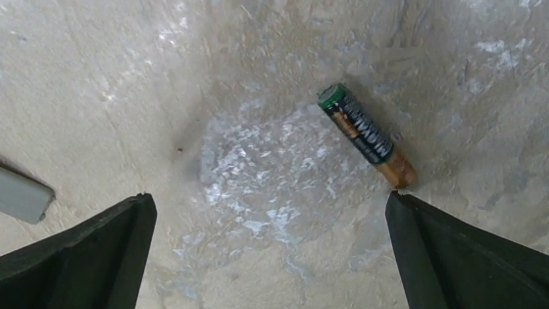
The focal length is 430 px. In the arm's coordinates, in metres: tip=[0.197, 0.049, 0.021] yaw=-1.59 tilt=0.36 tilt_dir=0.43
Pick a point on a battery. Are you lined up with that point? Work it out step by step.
Battery: at (339, 103)
Going straight down, the gripper lands at: (277, 174)
Error right in the image ≈ 0.021 m
Error up in the image ≈ 0.034 m
Image right, in the arm's axes = (cos(yaw), sin(yaw)) = (cos(-1.59), sin(-1.59)) = (-0.019, -1.000)
Image up, in the arm's axes = (-sin(yaw), cos(yaw)) = (1.000, -0.019)
Move = error right × image right + error up × image up = 0.021 × (-0.019, -1.000) + 0.034 × (1.000, -0.019) = (0.034, -0.022) m
Goal = tip + move = (0.197, 0.049) + (0.034, -0.022) = (0.231, 0.027) m
Length of the move = √(0.034² + (-0.022)²) = 0.040 m
Lined up (within 0.02 m)? 0.040 ≥ 0.02, so no
